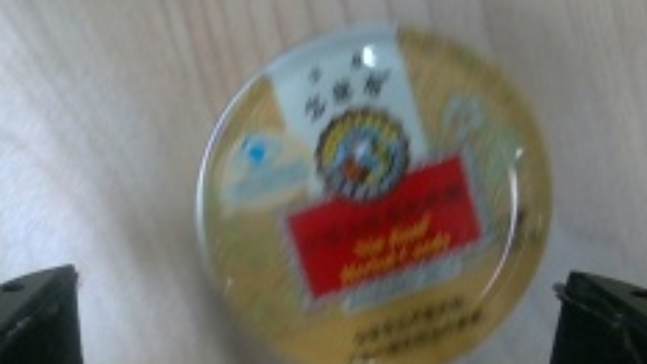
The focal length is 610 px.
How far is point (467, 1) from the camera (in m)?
0.134
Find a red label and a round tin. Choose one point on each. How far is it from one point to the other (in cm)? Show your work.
Red label: pixel (365, 240), depth ≈ 11.9 cm
Round tin: pixel (376, 179), depth ≈ 11.6 cm
Offset across the image ≈ 1.2 cm
Depth offset = 11.9 - 11.6 = 0.3 cm
Straight-line distance = √(offset across the image² + depth offset²) = √(1.2² + 0.3²) = 1.2 cm
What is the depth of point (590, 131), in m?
0.142
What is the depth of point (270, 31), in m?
0.132
